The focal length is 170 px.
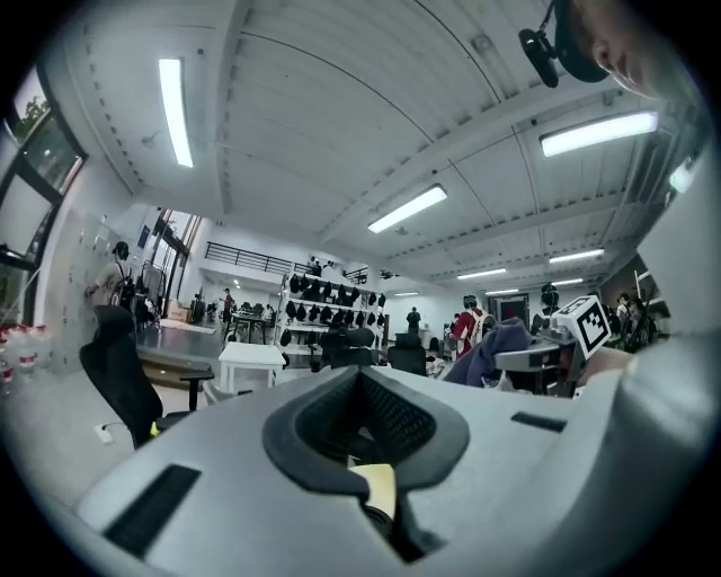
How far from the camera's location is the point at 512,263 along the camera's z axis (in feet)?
11.881

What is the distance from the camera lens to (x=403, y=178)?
169.9 cm

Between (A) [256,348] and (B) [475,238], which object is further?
(B) [475,238]

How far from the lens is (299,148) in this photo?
1.540 meters

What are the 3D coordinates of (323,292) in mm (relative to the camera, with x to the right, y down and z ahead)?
(-619, 176, 2979)

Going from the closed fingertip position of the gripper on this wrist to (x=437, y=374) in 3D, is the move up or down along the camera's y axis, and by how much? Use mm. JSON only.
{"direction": "down", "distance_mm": 1392}

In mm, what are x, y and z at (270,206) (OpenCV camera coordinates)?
(-1536, -1328, 2649)

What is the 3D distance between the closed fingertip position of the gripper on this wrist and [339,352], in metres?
1.073

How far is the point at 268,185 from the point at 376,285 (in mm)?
3200

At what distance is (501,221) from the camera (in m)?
2.300

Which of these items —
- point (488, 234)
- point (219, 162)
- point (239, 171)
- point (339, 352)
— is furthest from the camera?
point (488, 234)

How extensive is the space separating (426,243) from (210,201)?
14.031 feet

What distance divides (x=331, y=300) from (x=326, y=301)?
0.142m

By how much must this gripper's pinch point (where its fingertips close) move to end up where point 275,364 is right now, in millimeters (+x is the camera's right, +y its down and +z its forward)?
(-780, 709, 1289)

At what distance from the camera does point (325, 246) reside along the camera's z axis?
3.741 metres

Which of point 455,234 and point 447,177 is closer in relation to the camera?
point 447,177

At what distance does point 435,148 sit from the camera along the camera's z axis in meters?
1.322

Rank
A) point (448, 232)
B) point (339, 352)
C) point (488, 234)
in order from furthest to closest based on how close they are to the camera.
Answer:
point (448, 232) → point (488, 234) → point (339, 352)

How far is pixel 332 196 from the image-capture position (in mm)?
2369

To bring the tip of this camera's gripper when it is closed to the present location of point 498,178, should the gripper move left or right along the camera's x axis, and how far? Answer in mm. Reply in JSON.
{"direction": "right", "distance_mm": 1699}

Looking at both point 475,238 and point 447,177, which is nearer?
point 447,177

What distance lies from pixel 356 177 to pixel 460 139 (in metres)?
1.270

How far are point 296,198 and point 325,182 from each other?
63.5 cm

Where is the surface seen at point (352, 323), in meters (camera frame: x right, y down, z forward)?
(-0.127, 0.786, 3.164)

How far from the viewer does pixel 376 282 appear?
434.1cm

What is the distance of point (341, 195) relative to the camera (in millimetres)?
2338

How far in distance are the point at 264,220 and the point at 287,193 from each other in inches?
41.71
